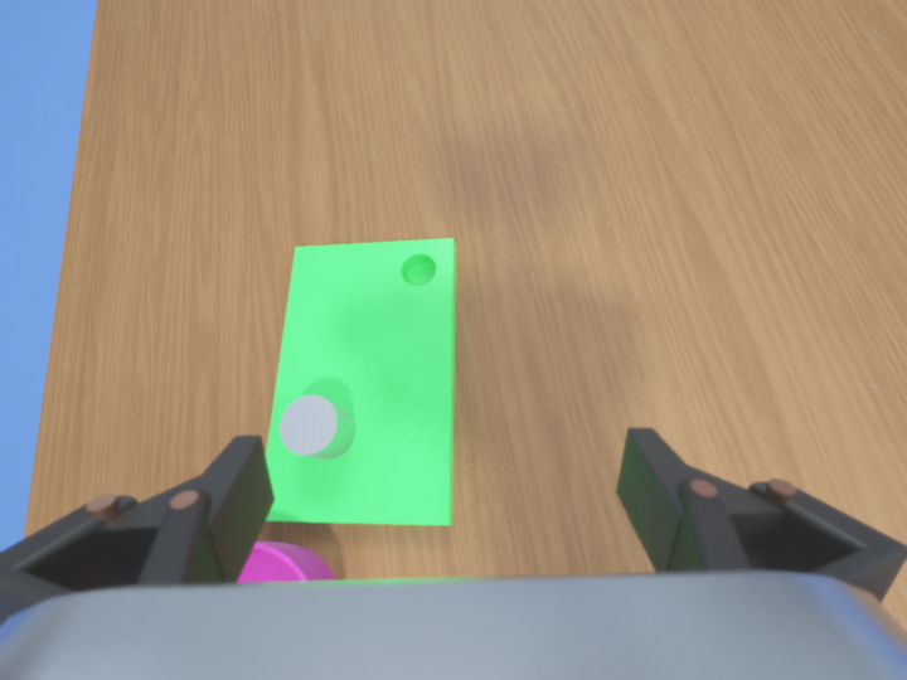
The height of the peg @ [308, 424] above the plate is 3.1 cm.
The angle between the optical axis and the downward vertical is 20°.
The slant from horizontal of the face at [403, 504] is 0°.
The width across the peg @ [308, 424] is 3.3 cm.
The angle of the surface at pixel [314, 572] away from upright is 5°.
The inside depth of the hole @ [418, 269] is 1.3 cm.
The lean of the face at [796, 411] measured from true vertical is 90°.
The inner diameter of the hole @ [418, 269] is 2.4 cm.
